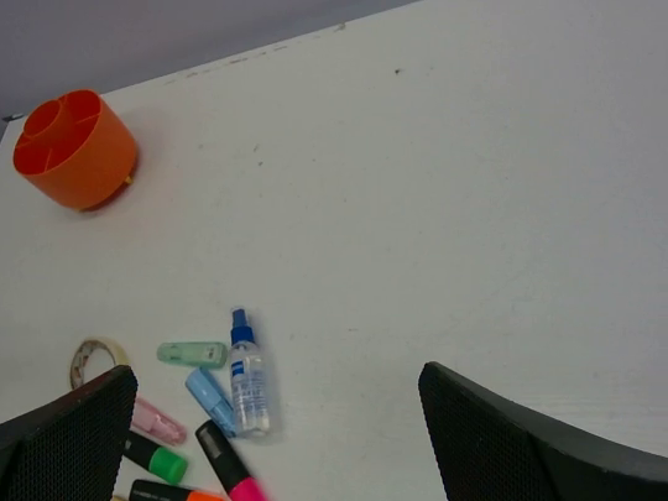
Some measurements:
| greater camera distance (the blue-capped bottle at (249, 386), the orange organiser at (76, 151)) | the orange organiser |
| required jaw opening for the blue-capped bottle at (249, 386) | 3.1 centimeters |
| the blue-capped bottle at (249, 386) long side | 12.8 centimeters |
